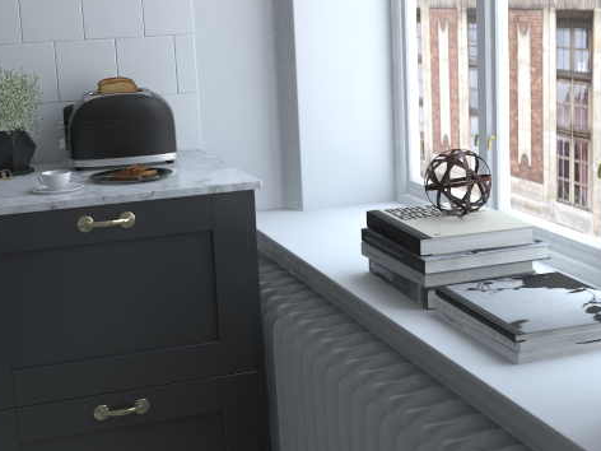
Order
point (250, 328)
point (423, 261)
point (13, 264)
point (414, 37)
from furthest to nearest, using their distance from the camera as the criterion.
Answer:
point (414, 37) → point (250, 328) → point (13, 264) → point (423, 261)

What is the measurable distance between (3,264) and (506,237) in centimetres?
113

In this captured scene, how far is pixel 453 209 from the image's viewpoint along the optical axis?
8.20ft

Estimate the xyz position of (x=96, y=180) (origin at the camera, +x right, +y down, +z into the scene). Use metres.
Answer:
(-0.50, -0.11, 2.77)

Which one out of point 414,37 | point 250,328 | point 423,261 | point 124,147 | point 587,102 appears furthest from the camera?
point 414,37

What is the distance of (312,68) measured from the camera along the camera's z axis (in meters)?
3.27

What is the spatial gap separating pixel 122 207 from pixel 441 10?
106 cm

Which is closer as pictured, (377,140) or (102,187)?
(102,187)

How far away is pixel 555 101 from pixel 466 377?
85 cm

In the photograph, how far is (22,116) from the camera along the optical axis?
2925 millimetres

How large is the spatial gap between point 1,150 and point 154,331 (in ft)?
2.16

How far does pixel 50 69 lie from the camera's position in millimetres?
3123

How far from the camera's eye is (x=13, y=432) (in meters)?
2.65

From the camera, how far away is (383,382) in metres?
2.20

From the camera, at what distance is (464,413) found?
2063 mm

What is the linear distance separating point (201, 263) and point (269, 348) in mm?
302

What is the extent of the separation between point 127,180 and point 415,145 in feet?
3.10

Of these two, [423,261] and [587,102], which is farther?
[587,102]

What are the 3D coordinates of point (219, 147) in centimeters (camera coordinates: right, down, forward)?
(-24, -23, 332)

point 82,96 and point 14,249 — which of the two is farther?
point 82,96

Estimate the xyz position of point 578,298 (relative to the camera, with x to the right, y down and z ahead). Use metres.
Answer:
(0.52, 0.14, 2.11)

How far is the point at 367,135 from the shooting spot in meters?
3.36

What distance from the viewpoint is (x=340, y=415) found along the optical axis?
235cm
